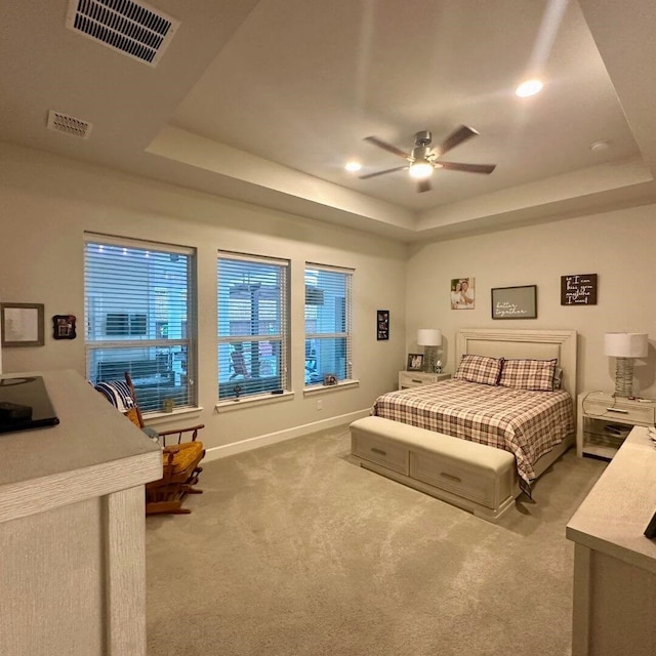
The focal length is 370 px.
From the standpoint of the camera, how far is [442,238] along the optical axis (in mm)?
5344

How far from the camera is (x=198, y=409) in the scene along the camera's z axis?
354 cm

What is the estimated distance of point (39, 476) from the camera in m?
0.53

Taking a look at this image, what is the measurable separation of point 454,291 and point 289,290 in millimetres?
2409

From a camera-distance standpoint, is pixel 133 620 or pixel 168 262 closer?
pixel 133 620

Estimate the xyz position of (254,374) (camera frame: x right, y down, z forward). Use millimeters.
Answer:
(-809, 515, 4102)

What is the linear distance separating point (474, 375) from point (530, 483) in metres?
1.87

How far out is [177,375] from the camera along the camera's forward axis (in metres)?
3.55

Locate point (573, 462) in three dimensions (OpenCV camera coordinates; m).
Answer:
(2.40, 1.32, 3.63)

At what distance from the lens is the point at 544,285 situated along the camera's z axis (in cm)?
441

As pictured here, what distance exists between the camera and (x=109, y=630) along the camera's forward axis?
57 centimetres

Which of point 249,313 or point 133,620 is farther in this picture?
point 249,313

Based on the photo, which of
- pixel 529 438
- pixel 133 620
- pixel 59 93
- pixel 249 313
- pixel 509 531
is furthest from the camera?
pixel 249 313

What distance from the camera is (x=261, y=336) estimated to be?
412cm

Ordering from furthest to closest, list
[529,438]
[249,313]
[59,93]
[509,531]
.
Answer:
[249,313]
[529,438]
[509,531]
[59,93]

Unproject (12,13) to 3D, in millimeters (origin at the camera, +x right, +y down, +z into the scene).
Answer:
(-1269, -1265, 1496)

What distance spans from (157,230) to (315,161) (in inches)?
61.5

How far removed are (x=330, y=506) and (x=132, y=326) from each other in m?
2.24

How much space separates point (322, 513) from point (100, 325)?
2324mm

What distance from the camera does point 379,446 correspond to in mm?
3320

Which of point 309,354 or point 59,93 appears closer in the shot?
point 59,93

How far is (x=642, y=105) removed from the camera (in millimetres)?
2139

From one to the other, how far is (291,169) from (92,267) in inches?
77.9
